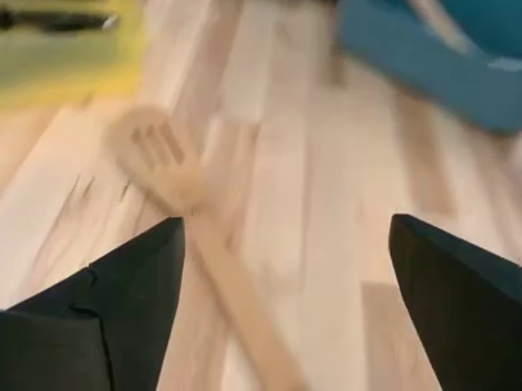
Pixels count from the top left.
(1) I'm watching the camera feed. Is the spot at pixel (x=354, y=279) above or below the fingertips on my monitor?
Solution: below
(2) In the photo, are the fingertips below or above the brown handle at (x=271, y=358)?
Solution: above
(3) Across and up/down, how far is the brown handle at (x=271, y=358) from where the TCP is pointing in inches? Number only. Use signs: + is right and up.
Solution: 0.0, -5.5
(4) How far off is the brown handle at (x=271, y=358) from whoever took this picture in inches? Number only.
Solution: 9.8
